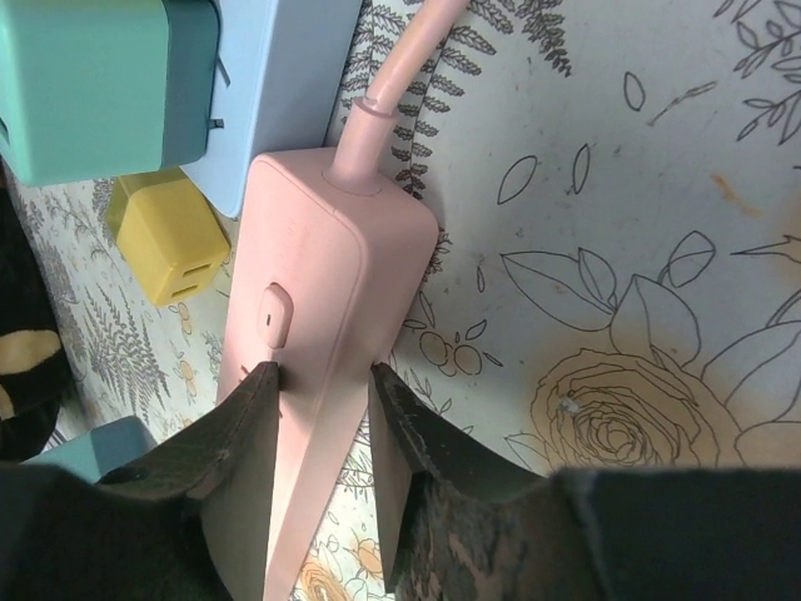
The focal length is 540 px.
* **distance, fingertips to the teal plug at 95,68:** 4 inches
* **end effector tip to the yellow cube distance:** 3 inches
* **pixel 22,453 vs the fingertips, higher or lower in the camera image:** lower
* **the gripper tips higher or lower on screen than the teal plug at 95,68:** lower
